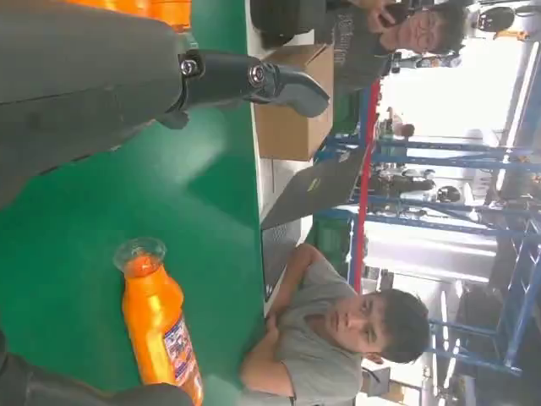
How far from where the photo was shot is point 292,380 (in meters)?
0.857

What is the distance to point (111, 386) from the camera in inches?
17.38

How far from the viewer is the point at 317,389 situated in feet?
2.833

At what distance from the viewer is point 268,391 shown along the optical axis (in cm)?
86.6

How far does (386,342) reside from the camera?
0.841 meters
